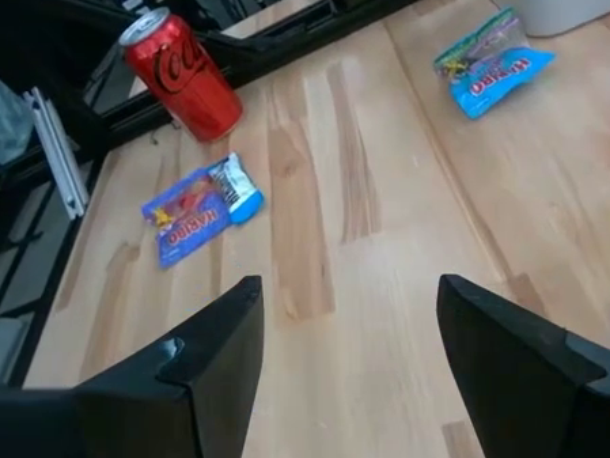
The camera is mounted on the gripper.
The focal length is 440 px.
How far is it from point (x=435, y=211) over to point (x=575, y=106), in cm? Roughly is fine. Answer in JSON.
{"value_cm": 12}
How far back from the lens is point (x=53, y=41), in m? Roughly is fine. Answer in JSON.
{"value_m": 0.50}
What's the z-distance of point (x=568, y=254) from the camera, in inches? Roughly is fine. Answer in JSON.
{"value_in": 9}
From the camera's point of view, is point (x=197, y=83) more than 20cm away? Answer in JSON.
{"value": true}
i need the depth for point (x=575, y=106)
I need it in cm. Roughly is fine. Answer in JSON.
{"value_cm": 28}
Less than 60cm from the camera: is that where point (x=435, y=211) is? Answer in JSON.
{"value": true}
